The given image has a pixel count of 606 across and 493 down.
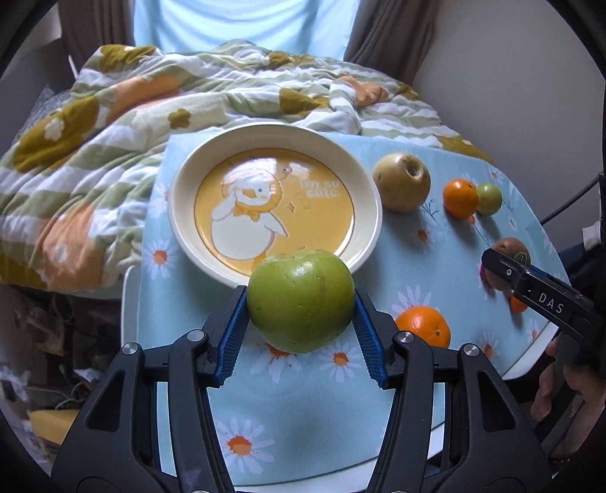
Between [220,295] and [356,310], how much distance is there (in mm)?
124

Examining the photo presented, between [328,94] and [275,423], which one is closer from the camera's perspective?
[275,423]

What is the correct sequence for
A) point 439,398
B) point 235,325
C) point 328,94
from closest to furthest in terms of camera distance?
1. point 235,325
2. point 439,398
3. point 328,94

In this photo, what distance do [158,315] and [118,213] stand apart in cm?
36.0

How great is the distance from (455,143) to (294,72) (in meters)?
0.698

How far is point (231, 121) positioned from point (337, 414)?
664 mm

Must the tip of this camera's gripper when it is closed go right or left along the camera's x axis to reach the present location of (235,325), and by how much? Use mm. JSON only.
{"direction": "left", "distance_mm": 27}

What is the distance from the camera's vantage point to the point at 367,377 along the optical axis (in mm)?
166

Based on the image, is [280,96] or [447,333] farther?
[280,96]

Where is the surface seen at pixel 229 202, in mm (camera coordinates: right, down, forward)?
(-71, -29, 222)

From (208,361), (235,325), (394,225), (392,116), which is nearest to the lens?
(208,361)

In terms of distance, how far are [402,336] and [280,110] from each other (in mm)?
685

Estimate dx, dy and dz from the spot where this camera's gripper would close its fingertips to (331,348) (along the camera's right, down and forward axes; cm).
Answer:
(2.5, 6.3, 4.6)

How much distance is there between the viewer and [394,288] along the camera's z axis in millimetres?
215

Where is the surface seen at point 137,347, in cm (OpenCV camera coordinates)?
(-6.0, 4.2, 6.2)

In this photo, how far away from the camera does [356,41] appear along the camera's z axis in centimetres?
102.2

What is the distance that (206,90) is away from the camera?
2.083 feet

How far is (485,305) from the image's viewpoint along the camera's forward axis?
8.73 inches

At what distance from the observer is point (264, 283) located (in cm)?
9.5

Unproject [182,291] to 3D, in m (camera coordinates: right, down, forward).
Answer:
(-0.101, 0.051, 0.176)

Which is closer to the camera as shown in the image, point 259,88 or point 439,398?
point 439,398

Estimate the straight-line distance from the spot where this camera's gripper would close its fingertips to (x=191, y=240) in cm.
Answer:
10.4

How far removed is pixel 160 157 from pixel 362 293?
0.586 meters

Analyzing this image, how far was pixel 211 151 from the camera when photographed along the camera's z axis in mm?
228

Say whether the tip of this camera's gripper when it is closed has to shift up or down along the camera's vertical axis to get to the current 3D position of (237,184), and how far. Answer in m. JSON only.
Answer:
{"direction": "up", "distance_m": 0.085}

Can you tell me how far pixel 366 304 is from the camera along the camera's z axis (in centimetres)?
9.8

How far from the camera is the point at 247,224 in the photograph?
214mm
